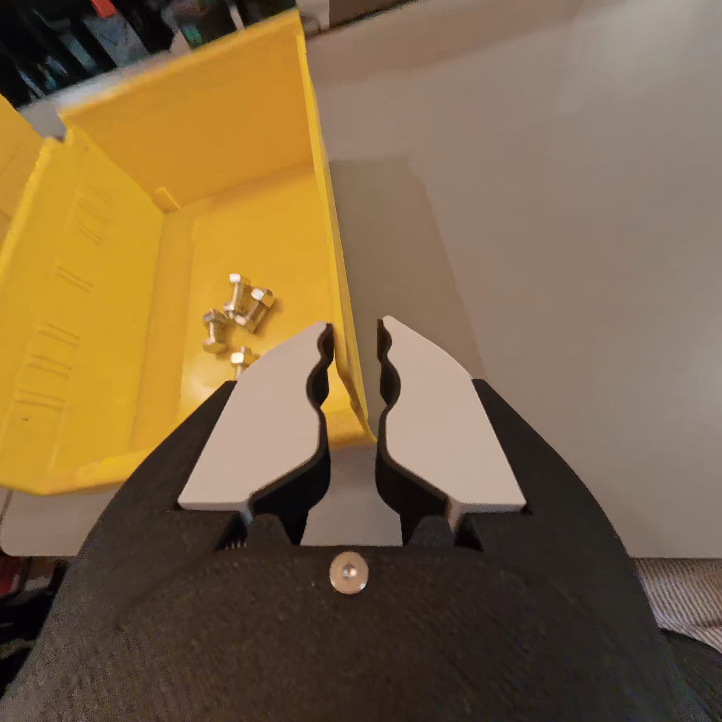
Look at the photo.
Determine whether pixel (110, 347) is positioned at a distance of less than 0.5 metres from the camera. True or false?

true

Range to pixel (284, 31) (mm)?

223 millimetres

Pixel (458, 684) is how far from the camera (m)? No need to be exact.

0.04 metres

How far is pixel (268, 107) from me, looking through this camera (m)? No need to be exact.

0.27 metres

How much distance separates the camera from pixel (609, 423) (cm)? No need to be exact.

18 centimetres

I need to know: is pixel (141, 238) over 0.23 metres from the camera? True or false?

true

